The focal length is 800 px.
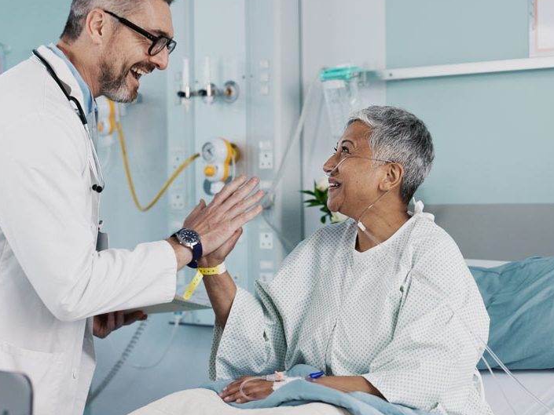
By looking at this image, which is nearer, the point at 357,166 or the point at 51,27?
the point at 357,166

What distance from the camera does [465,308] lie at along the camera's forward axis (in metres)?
1.69

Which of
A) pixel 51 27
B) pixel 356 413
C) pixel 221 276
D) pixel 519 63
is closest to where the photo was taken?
pixel 356 413

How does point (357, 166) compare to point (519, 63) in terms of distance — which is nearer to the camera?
point (357, 166)

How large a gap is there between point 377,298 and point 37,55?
87cm

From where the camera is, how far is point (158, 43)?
1.58 meters

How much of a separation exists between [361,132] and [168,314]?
155 centimetres

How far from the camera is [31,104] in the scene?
138 centimetres

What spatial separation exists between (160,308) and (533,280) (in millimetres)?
1076

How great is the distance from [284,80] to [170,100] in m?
0.48

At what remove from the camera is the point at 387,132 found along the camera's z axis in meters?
1.86

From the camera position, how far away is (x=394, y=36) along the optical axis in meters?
2.82

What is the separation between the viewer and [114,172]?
3270 millimetres

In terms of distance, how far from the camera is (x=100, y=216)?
321cm

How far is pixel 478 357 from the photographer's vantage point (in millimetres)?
1708

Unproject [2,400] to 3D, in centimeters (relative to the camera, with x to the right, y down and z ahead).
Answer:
(-30, 21, 88)

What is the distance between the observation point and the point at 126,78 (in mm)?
1599

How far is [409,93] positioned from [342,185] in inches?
40.1

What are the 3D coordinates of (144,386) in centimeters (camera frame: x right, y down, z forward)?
(-54, 72, 323)

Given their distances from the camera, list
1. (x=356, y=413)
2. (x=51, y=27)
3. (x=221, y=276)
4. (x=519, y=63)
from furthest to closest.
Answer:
(x=51, y=27) → (x=519, y=63) → (x=221, y=276) → (x=356, y=413)

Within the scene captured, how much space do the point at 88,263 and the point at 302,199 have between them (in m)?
1.74

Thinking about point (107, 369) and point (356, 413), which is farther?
point (107, 369)

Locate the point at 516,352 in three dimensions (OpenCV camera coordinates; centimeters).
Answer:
(62, 38, 211)
